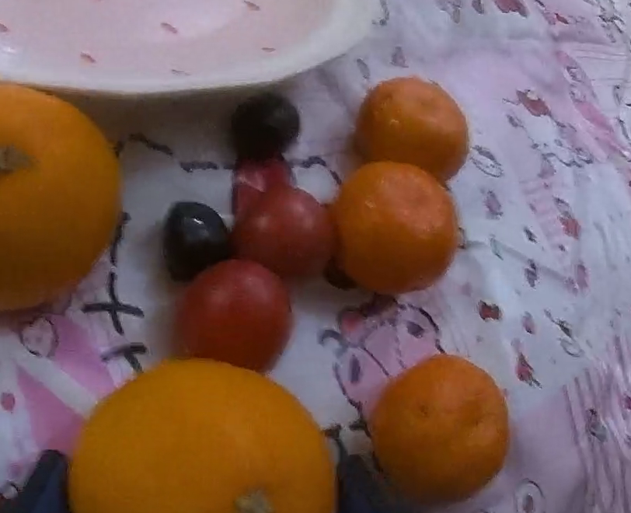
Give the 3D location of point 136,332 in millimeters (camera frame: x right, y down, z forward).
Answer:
(-50, 21, 127)

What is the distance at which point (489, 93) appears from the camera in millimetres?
231

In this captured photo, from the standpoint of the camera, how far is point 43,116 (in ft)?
0.32

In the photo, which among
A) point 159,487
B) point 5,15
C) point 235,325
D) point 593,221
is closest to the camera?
point 159,487

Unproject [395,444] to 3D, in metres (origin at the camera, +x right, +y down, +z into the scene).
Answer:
(0.024, 0.051, 0.125)

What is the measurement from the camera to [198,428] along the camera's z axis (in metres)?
0.09

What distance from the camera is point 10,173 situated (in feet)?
0.29

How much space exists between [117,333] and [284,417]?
0.188 ft

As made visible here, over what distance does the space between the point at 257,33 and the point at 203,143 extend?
0.06 m

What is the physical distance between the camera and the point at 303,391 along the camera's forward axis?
14.1 cm

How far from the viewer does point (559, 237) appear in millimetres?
206

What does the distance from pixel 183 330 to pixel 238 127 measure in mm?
72

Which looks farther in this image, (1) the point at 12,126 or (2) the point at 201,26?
(2) the point at 201,26

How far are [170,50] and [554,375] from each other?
0.19 meters

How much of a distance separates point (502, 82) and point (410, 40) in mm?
60

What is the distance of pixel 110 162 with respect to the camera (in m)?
0.12

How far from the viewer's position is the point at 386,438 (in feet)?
0.42

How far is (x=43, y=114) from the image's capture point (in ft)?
0.32

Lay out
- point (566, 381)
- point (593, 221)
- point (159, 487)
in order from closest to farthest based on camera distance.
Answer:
1. point (159, 487)
2. point (566, 381)
3. point (593, 221)

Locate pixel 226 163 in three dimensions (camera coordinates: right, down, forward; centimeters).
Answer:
(-2.9, -3.2, 15.8)

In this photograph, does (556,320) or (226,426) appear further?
(556,320)

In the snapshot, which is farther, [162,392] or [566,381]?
[566,381]

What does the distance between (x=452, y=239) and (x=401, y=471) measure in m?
0.07
